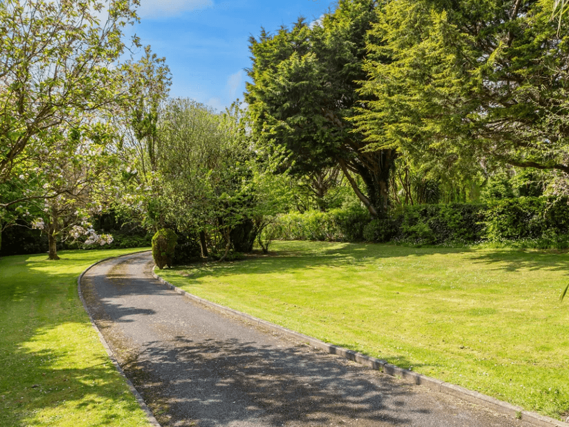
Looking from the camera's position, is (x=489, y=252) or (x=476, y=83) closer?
(x=476, y=83)

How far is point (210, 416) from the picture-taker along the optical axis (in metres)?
5.03

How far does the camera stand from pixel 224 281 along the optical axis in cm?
1649

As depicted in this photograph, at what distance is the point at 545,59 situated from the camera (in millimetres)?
13200

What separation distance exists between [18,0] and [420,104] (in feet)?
44.5

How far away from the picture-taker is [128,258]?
28.4 metres

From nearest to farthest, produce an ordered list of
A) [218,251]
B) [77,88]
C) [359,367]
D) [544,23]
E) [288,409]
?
[288,409] → [359,367] → [77,88] → [544,23] → [218,251]

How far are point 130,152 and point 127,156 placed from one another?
0.74 metres

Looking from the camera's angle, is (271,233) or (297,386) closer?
(297,386)

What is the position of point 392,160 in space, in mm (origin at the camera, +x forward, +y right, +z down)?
(28609, 7911, -3887)

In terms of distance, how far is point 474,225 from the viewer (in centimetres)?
2090

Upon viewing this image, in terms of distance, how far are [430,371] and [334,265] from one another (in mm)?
13168

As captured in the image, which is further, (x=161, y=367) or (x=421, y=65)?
(x=421, y=65)

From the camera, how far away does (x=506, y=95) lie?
1506 cm

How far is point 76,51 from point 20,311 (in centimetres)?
841

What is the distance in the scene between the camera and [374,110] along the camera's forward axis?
80.4 feet

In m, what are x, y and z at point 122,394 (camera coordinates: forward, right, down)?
(5.79, -2.34, 2.62)

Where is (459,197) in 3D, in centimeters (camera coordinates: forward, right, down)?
(3242, 1465, -135)

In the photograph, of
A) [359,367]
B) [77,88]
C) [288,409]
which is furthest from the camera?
[77,88]

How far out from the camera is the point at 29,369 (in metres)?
7.09

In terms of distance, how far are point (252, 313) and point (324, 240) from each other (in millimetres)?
21544

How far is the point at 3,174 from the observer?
7.98 meters

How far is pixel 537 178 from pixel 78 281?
884 inches
